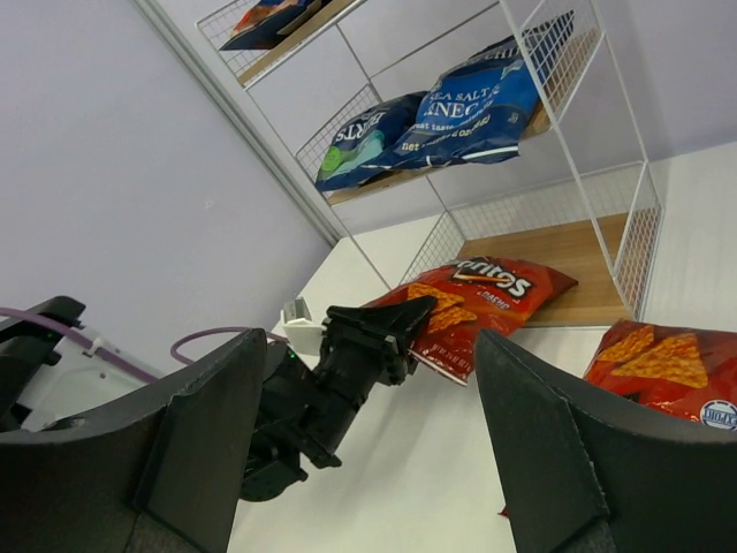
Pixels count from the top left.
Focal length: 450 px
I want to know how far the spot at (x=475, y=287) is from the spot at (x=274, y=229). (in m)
That's roughly 0.669 m.

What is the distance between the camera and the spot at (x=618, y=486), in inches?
I'd estimate 2.5 in.

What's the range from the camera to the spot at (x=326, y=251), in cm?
Its depth is about 116.6 cm.

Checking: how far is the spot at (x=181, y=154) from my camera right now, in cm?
91.9 cm or so.

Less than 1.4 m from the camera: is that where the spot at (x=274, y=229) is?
yes

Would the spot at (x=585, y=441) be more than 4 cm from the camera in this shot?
yes

